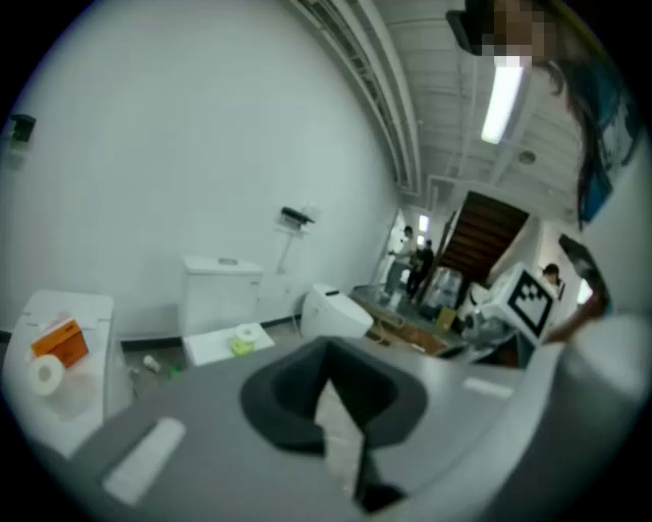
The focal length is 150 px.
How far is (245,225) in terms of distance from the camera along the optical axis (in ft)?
3.000

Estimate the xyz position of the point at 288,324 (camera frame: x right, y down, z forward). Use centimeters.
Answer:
(-41.8, 69.1, 156.1)

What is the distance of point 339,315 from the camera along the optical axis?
1264mm

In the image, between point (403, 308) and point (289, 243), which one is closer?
point (289, 243)

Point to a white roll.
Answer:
(44, 372)

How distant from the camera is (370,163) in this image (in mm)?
1797

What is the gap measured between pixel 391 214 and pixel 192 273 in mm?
3442

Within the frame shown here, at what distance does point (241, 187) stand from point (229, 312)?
0.715 m

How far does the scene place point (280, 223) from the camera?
3.698 ft

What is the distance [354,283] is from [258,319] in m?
1.866

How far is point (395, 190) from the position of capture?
112.19 inches

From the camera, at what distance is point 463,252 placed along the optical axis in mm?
2849

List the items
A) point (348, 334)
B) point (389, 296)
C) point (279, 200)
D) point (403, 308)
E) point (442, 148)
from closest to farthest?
point (279, 200), point (348, 334), point (442, 148), point (403, 308), point (389, 296)

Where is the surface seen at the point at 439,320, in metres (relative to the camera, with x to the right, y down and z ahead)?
(1.963, 1.050, 2.243)

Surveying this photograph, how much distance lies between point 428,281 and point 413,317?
5.220ft

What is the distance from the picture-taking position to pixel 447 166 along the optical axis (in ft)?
5.842

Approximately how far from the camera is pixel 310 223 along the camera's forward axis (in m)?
1.372

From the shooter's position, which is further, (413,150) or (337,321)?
(413,150)
